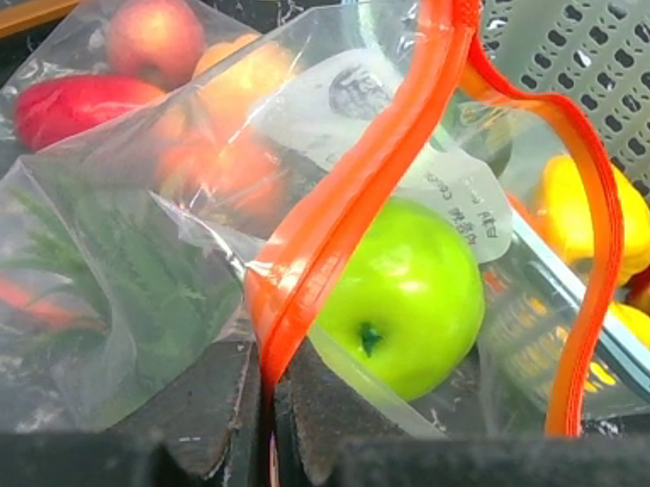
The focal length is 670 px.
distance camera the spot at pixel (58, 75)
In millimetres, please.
About 446 mm.
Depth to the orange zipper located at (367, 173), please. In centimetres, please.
Maybe 11.6 cm.
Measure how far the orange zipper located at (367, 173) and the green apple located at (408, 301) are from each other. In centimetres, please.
Estimated: 11.1 cm.
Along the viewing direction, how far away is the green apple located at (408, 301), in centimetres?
It's about 22.1 cm away.
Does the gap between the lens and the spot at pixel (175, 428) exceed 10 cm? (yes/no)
no
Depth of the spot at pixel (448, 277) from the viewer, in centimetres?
Roughly 22.9 cm from the viewpoint.
